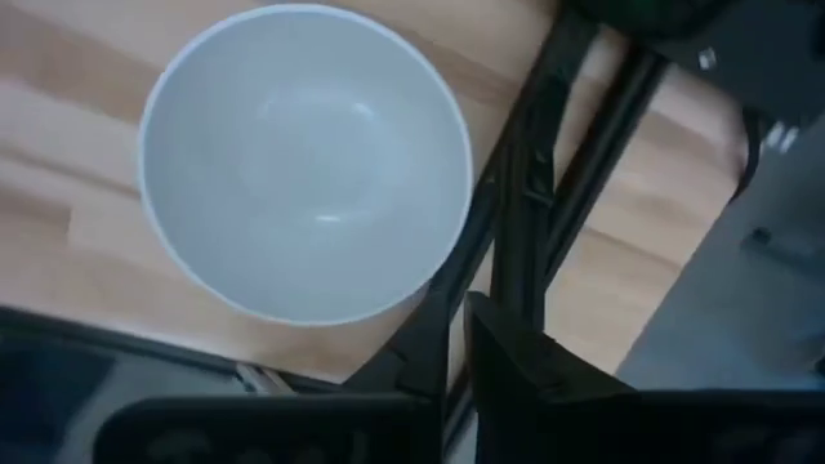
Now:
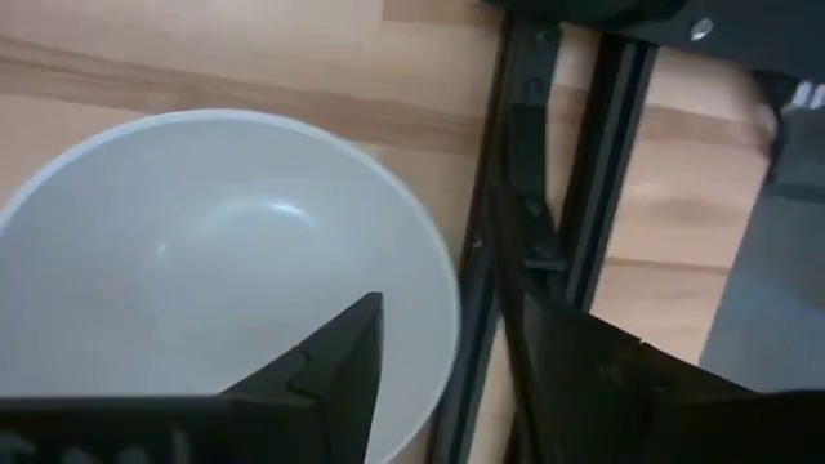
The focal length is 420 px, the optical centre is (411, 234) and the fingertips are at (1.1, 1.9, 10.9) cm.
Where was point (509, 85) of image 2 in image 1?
[548, 61]
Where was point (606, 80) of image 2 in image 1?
[623, 81]
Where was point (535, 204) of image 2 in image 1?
[543, 155]
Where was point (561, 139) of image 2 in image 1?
[576, 120]
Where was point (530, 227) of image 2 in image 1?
[535, 169]
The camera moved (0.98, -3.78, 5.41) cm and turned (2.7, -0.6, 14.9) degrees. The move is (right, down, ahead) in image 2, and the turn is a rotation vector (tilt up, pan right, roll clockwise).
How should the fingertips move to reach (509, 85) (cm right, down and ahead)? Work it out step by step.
In image 1: (548, 61)
Lens distortion: small
Without the rotation = (548, 61) rotated by (-2.7, 0.6, -14.9) degrees = (504, 54)
Parallax in y = 54 - 85 = -31 px
Pixels from centre = 54 - 234 = -180 px
Depth = (focal length · move down - pixels from centre · move ahead) / parallax = (420 · (-3.78) - (-180) · 5.41) / (-31) = (-1587.6 - (-973.8)) / (-31) = -613.8 / (-31) = 19.8 cm
Right of the camera = (x - centre x) · depth / focal length = (509 - 411) · 19.8 / 420 = 4.6 cm
Down from the camera = (y - centre y) · depth / focal length = (85 - 234) · 19.8 / 420 = -7.0 cm
Offset = (right, down, depth) - fingertips = (4.6, -7.0, 19.8) - (1.1, 1.9, 10.9) = (3.5, -8.9, 8.9) cm
Would the fingertips close on that exact spot? no
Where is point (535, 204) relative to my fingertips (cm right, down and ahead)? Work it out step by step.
In image 1: (543, 155)
Lens distortion: small
Without the rotation = (543, 155) rotated by (-2.7, 0.6, -14.9) degrees = (524, 143)
Parallax in y = 143 - 204 = -61 px
Pixels from centre = 143 - 234 = -91 px
Depth = (focal length · move down - pixels from centre · move ahead) / parallax = (420 · (-3.78) - (-91) · 5.41) / (-61) = (-1587.6 - (-492.31)) / (-61) = -1095.29 / (-61) = 18.0 cm
Right of the camera = (x - centre x) · depth / focal length = (535 - 411) · 18.0 / 420 = 5.3 cm
Down from the camera = (y - centre y) · depth / focal length = (204 - 234) · 18.0 / 420 = -1.3 cm
Offset = (right, down, depth) - fingertips = (5.3, -1.3, 18.0) - (1.1, 1.9, 10.9) = (4.2, -3.2, 7.1) cm
Would the fingertips close on that exact spot? no
